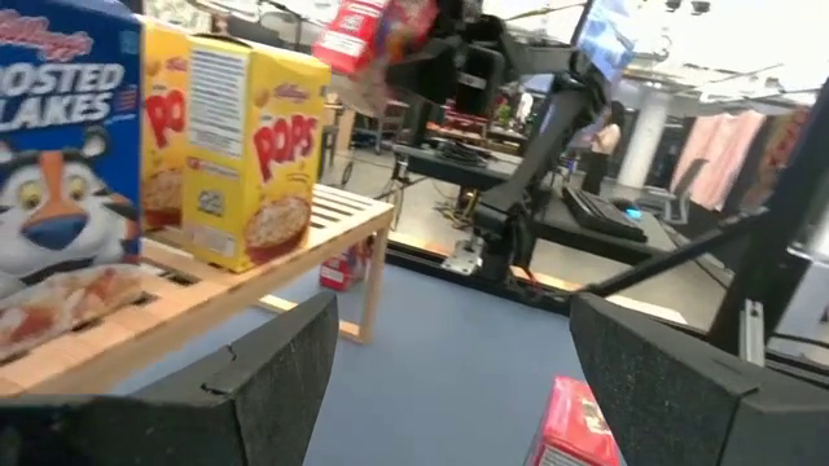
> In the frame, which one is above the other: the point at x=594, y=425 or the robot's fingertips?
the robot's fingertips
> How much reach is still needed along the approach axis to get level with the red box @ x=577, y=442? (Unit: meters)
roughly 0.083m
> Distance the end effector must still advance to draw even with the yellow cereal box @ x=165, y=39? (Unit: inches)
roughly 6.5in
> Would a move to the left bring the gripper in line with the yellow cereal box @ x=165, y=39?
yes
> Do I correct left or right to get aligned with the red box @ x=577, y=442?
right
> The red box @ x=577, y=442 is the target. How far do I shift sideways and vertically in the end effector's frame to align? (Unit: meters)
0.078m to the right; 0.132m down
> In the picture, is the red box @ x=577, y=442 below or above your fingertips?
below
